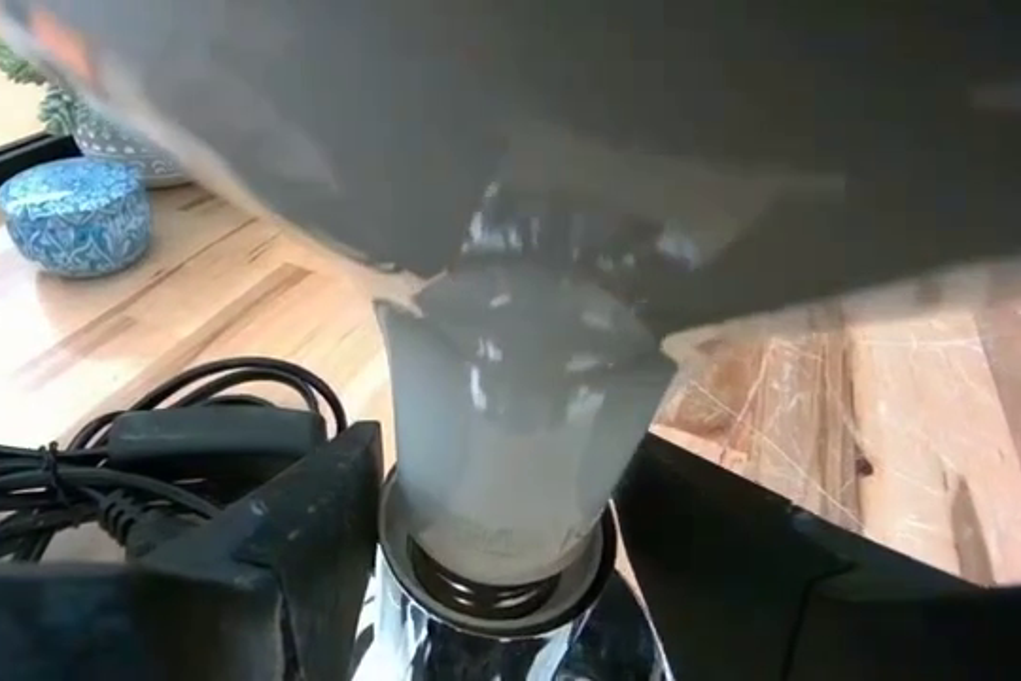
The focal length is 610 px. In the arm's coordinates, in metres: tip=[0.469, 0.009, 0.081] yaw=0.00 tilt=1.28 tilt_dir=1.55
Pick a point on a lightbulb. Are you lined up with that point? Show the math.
Lightbulb: pixel (507, 436)
Where the gripper would land, going straight down: (448, 671)
Error right in the image ≈ -0.003 m
Error up in the image ≈ -0.027 m (as if seen from straight overhead; perspective puts the point's pixel above the landing spot)
Image right, in the arm's axes = (cos(yaw), sin(yaw)) = (cos(0.00), sin(0.00)) = (1.000, 0.000)
Image up, in the arm's axes = (-sin(yaw), cos(yaw)) = (0.000, 1.000)
Move = error right × image right + error up × image up = -0.003 × (1.000, 0.000) + (-0.027) × (0.000, 1.000) = (-0.003, -0.027) m
Goal = tip + move = (0.469, 0.009) + (-0.003, -0.027) = (0.466, -0.018) m
Length of the move = √((-0.003)² + (-0.027)²) = 0.027 m
Lined up (within 0.02 m)? 0.027 ≥ 0.02, so no
